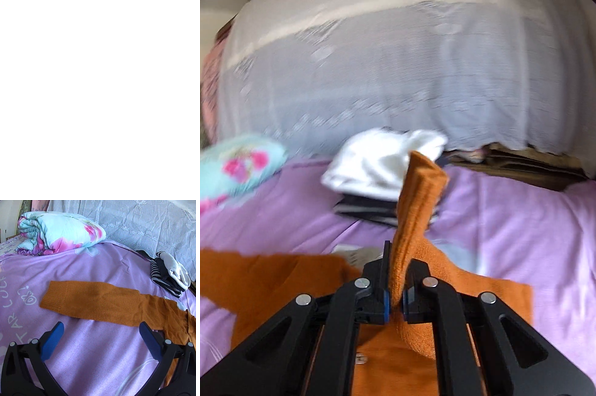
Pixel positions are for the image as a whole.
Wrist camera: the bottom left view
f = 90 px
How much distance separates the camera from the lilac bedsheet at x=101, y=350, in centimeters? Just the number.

11.9

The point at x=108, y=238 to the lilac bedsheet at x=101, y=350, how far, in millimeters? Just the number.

718

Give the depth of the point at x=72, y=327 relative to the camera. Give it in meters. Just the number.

0.136

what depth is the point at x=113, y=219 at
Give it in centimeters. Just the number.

48.2

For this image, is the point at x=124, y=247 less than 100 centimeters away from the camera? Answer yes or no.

Yes

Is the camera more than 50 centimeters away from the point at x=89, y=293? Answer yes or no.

No

